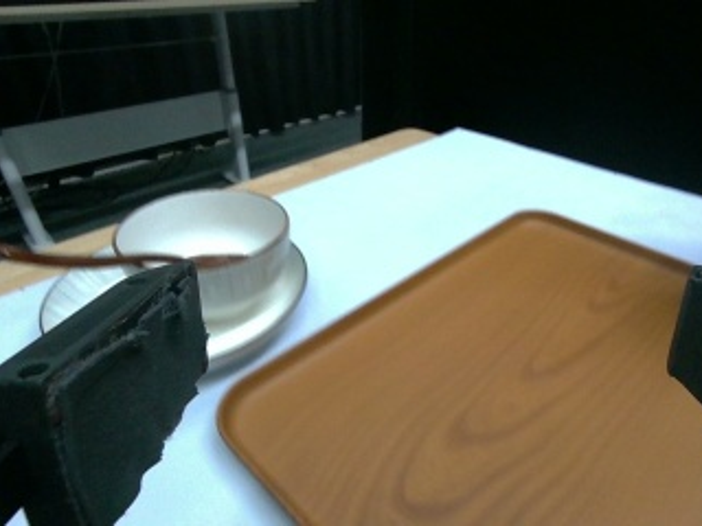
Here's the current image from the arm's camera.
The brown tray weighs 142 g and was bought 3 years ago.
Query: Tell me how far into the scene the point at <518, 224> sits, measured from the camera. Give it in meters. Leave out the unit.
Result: 0.472
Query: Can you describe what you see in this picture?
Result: A brown wood-grain tray lies on a white-covered table next to a pale bowl on a saucer with a brown spoon, with dark gripper fingers at the edges.
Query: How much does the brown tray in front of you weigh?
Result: The brown tray weighs 142 g.
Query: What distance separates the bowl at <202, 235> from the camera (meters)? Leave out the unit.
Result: 0.380
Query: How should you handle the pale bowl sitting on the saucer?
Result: Grip it gently and keep it level so that it doesn't tip or knock the saucer.
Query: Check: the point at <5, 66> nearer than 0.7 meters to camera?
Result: no
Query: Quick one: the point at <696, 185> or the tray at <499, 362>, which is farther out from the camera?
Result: point at <696, 185>
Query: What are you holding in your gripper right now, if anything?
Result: Nothing, the gripper is open.
